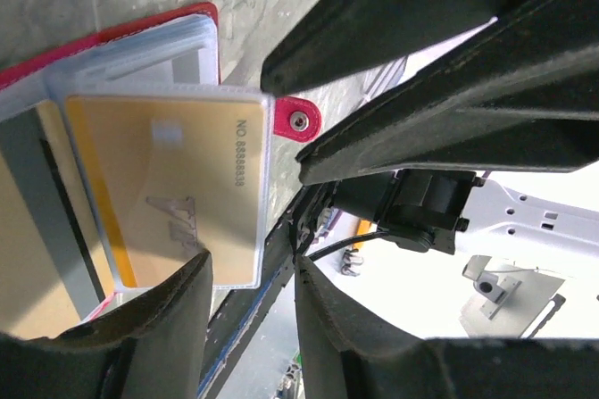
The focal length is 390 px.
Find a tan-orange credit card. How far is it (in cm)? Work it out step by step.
Pixel: (170, 151)
Edges: (91, 191), (263, 193)
Size in pixels = sqrt((263 - 91)^2 + (193 - 191)^2) = 172 px
Actual size ≈ 5.7 cm
Depth = focal length * actual size / size in pixels = 390 * 5.7 / 172 = 12.9 cm
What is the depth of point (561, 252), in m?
0.318
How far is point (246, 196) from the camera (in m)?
0.134
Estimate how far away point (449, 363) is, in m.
0.032
